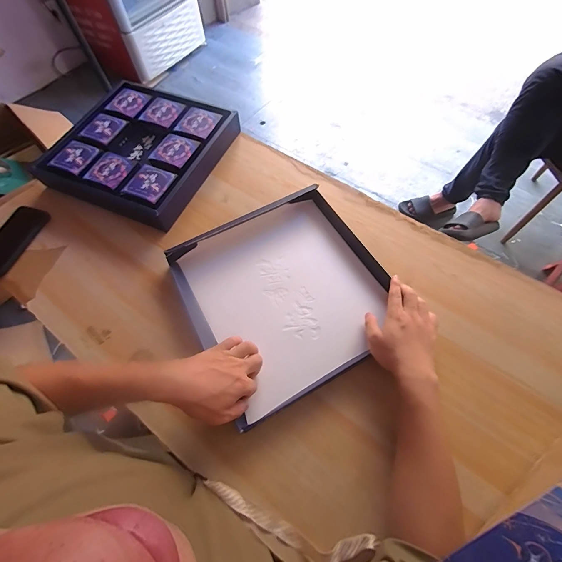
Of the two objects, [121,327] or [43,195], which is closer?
[121,327]

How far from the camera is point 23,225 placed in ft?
2.151

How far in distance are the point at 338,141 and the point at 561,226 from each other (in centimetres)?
135.4

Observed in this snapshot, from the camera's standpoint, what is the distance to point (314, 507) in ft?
1.425

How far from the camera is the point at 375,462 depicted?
0.452 meters

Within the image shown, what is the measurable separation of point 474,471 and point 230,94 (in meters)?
2.537

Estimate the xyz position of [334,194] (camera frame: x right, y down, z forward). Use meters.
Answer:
(0.120, -0.192, 0.691)

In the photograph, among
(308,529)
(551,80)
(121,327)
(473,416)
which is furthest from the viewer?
(551,80)

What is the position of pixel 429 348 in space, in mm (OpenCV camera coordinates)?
(223, 102, 467)

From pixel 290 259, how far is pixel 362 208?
0.657 ft

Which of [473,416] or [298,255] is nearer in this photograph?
[473,416]

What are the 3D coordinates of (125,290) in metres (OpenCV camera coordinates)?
(-0.300, 0.019, 0.600)

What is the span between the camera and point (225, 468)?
456 millimetres

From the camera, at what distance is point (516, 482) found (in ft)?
1.423

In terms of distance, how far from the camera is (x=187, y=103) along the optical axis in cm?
77.4

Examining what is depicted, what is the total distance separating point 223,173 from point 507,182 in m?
1.033

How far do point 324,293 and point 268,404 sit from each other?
0.719ft

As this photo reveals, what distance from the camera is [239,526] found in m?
0.397

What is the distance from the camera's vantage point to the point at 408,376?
17.44 inches

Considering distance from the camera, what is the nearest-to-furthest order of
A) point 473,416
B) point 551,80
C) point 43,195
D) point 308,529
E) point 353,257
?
point 308,529 → point 473,416 → point 353,257 → point 43,195 → point 551,80

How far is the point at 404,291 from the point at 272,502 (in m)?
0.380

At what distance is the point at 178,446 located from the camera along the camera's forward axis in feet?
1.528
